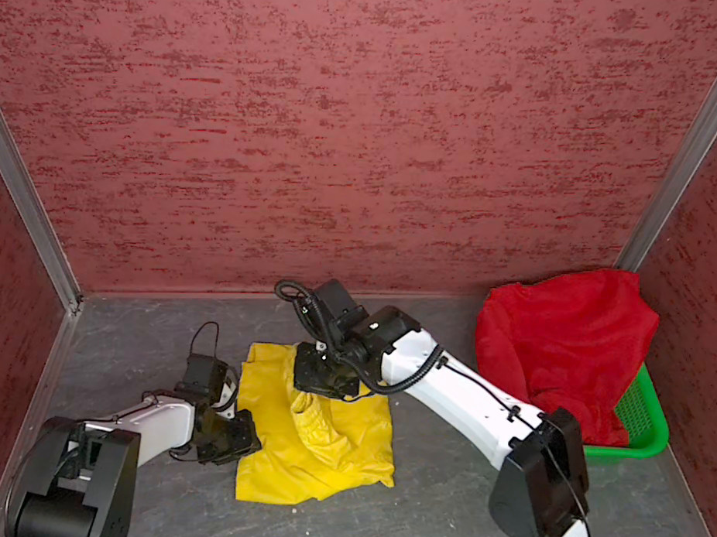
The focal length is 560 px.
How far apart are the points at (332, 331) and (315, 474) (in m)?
0.320
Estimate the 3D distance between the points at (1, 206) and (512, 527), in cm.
98.9
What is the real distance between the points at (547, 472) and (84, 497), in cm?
44.1
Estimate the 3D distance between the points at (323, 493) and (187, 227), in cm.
59.0
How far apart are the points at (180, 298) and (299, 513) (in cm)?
56.6
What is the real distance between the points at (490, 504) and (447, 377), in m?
0.143
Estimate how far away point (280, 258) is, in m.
1.194
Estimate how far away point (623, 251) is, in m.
1.173
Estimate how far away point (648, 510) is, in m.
0.935
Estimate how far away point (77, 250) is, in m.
1.178
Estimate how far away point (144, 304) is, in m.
1.226
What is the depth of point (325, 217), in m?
1.105
